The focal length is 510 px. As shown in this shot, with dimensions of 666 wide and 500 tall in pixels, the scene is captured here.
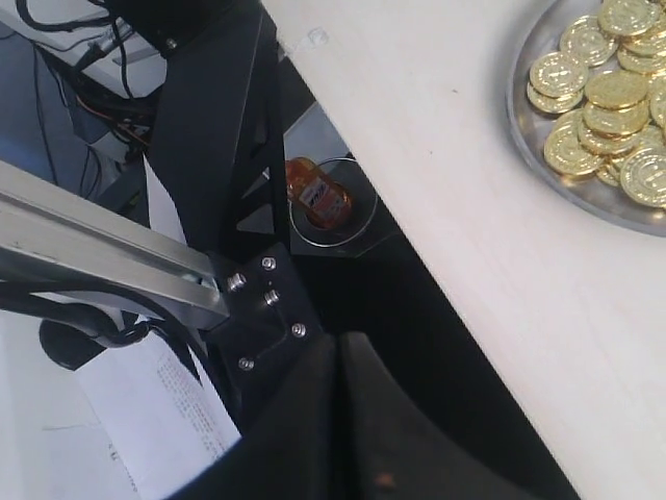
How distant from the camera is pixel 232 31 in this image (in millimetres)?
467

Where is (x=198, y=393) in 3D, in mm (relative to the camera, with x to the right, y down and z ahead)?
(-113, 138, 438)

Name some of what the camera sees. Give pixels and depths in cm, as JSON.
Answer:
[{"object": "counter", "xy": [468, 157], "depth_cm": 35.5}]

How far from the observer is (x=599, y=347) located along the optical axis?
0.287 meters

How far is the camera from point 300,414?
0.082 meters

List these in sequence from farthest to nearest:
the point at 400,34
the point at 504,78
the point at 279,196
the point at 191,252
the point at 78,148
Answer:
the point at 78,148
the point at 279,196
the point at 400,34
the point at 504,78
the point at 191,252

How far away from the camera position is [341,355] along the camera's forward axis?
10.3cm

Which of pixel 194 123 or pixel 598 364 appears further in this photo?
pixel 194 123

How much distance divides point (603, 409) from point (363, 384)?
0.242 m

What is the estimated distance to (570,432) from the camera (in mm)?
279

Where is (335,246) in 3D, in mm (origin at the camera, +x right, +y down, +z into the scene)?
(12, 44, 1385)

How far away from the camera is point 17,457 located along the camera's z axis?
40.3 centimetres

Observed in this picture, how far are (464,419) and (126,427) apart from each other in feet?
0.962

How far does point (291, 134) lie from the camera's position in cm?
150.7

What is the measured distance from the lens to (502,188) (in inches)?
13.32

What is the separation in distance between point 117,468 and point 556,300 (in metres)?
0.380

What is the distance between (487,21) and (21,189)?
0.335 metres

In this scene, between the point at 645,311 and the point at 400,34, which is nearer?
the point at 645,311
